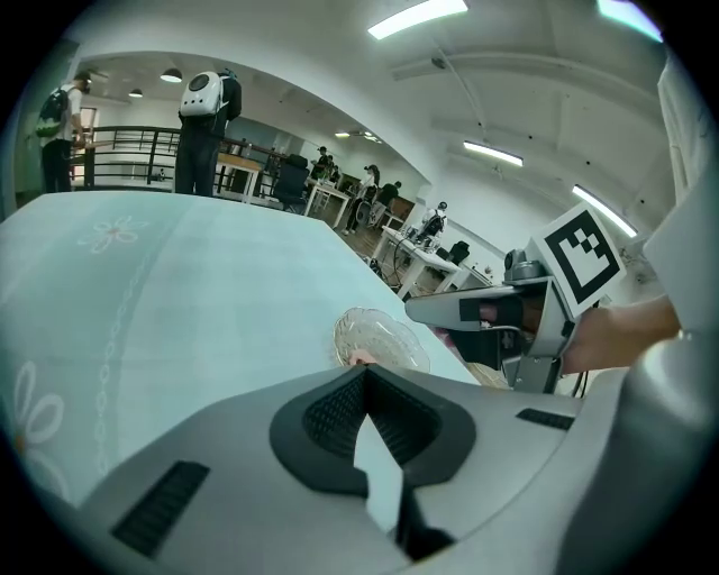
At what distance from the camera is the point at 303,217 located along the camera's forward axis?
2.065 ft

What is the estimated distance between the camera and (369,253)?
3.047m

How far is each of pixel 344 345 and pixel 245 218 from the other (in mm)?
438

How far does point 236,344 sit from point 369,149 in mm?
5956

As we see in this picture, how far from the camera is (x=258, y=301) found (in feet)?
0.737

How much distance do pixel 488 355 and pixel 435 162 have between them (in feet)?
16.460

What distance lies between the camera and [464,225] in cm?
360.8

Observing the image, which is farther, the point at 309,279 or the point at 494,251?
the point at 494,251

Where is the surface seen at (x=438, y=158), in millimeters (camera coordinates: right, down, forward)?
(1956, -3279, 3526)

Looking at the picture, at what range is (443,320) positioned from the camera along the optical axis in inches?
5.20

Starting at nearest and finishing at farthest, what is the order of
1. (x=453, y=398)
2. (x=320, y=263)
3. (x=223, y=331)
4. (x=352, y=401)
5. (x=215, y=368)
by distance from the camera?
(x=453, y=398) < (x=352, y=401) < (x=215, y=368) < (x=223, y=331) < (x=320, y=263)

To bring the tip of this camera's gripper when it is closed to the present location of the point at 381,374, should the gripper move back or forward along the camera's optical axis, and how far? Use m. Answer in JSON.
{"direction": "back", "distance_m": 0.020}

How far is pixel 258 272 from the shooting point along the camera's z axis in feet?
0.889

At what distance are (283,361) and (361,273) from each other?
0.319m

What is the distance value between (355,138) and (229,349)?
634.2 centimetres

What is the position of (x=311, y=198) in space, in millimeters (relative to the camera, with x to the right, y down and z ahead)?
(-813, -1420, 2483)

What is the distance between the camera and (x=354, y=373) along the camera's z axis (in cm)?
9.3

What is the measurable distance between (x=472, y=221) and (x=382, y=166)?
9.874ft

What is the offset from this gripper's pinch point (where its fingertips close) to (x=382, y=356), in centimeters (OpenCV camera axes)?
(2.3, 5.6, 14.1)

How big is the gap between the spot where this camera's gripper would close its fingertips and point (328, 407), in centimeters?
4.8

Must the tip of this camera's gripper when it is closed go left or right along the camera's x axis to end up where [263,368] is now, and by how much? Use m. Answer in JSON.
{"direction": "left", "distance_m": 0.116}

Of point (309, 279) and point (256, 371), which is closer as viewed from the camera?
point (256, 371)

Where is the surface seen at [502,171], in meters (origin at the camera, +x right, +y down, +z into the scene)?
(3.066, -2.523, 2.634)

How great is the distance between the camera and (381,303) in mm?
378

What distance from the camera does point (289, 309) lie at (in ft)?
0.799

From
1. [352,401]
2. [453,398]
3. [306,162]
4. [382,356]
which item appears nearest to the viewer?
[453,398]

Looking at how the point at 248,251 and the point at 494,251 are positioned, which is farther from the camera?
the point at 494,251
